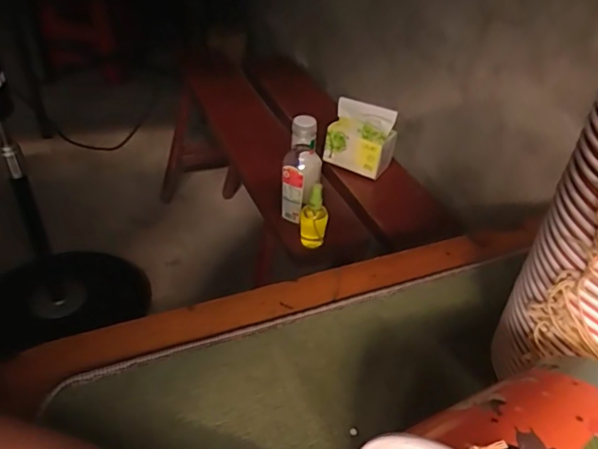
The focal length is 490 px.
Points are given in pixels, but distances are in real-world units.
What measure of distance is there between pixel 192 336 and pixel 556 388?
30.4 cm

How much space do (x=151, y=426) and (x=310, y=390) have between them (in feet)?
0.407

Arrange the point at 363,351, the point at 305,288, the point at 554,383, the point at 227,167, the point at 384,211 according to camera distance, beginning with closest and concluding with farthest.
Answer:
the point at 554,383
the point at 363,351
the point at 305,288
the point at 384,211
the point at 227,167

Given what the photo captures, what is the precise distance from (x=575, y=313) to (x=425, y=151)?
98.1 cm

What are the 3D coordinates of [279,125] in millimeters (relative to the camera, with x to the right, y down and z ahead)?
(-57, -292, 1465)

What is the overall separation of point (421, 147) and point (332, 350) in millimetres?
946

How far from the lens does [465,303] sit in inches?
19.38

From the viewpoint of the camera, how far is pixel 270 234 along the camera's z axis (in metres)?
0.934

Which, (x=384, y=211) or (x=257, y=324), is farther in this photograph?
(x=384, y=211)

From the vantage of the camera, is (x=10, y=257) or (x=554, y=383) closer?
(x=554, y=383)

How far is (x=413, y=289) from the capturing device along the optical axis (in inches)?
19.80

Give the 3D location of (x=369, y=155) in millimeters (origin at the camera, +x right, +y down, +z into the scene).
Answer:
(147, -144, 1017)

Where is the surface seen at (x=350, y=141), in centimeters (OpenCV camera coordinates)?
(10.8, -17.3, 102.4)

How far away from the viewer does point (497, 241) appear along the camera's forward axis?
1.864 ft

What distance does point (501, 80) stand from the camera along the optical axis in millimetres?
987

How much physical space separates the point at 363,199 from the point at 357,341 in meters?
0.634

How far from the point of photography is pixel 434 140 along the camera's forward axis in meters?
1.203

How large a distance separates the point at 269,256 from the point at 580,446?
0.748 metres

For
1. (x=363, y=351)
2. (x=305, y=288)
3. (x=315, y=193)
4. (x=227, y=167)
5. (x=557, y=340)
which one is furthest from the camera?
(x=227, y=167)

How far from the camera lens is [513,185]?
102.7 centimetres

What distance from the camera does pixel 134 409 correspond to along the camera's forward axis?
0.385 metres

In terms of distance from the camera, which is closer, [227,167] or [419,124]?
[419,124]

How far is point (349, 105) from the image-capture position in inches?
40.78
